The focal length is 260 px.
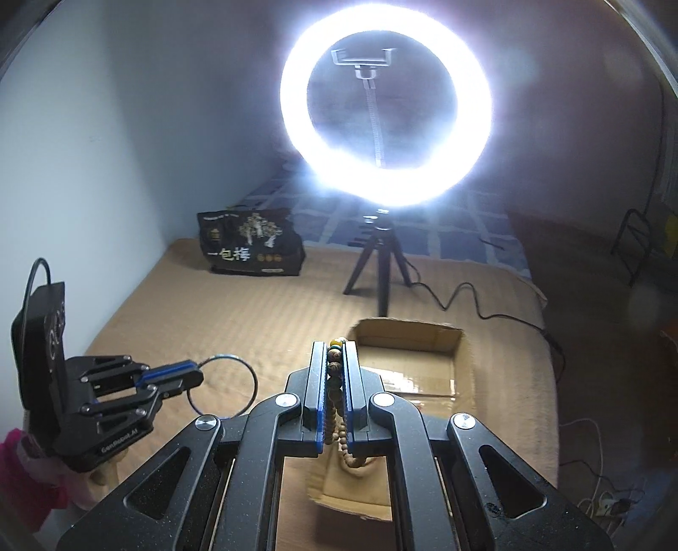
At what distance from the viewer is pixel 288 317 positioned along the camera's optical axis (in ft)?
1.55

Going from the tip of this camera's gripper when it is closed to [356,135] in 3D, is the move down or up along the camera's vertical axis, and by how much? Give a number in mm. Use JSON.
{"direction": "up", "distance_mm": 219}

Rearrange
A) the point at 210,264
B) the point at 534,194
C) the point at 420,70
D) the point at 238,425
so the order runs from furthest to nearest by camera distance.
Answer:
the point at 534,194
the point at 210,264
the point at 420,70
the point at 238,425

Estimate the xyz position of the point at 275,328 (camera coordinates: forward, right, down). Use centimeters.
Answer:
(45.4, -10.4, 8.4)

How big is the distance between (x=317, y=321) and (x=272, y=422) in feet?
1.29

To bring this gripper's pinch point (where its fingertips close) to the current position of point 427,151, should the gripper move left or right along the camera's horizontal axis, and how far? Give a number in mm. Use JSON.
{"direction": "right", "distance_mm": 107}

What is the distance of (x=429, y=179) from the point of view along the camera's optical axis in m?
0.28

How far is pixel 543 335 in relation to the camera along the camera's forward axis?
366 millimetres

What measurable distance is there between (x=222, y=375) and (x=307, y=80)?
452 millimetres

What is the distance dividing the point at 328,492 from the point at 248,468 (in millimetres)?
283

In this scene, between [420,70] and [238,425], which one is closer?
[238,425]

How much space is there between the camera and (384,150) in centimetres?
28.9

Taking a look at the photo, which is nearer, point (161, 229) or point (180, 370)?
point (180, 370)

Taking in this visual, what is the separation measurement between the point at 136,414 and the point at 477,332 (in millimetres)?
470

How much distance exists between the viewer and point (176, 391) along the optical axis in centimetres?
16.2

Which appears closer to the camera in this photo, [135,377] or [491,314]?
[135,377]

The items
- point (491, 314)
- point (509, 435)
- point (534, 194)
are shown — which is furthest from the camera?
point (534, 194)

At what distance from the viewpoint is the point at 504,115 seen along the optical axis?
1.00m

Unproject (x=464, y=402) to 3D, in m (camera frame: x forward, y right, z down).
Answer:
(0.279, 0.167, 0.154)

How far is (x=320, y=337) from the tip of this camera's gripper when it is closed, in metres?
0.31

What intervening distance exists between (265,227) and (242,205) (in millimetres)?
514

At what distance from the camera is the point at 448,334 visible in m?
0.35

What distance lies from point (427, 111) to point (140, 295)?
2.416 feet

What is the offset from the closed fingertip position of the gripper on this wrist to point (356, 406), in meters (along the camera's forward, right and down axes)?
(-0.053, 0.006, 0.003)

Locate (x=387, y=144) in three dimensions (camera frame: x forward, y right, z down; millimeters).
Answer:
(282, 65, -166)

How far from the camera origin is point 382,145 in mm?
285

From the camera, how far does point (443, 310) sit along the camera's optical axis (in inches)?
17.48
